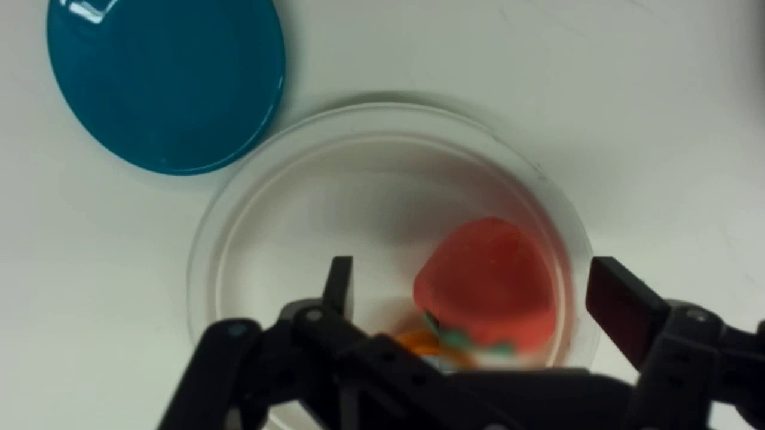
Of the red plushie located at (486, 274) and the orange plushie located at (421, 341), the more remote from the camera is the orange plushie.
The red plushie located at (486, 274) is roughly 2in across.
